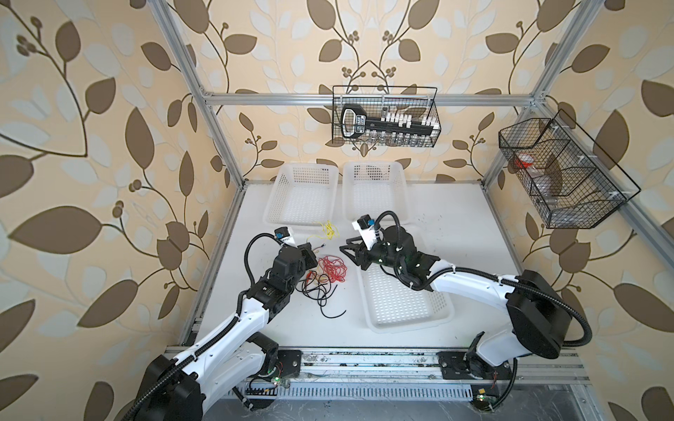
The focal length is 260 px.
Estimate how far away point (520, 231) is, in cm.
104.0
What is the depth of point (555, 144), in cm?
80.3
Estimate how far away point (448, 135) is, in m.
1.059
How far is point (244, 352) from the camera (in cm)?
60.9
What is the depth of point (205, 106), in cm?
94.1
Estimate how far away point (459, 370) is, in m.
0.734
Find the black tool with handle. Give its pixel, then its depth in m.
(355, 123), 0.857 m
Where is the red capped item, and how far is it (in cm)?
(523, 161), 81.7 cm
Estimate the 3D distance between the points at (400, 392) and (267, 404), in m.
0.363
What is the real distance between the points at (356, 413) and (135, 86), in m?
1.034
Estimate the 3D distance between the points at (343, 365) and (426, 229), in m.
0.584
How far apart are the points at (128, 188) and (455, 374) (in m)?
1.009
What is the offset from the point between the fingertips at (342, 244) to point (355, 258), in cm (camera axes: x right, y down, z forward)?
3.7, 3.0, -6.8
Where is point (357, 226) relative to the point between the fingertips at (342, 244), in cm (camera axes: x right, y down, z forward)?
4.2, -6.2, -8.8
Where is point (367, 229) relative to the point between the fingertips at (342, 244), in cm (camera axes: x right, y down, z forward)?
6.7, -5.3, -9.6
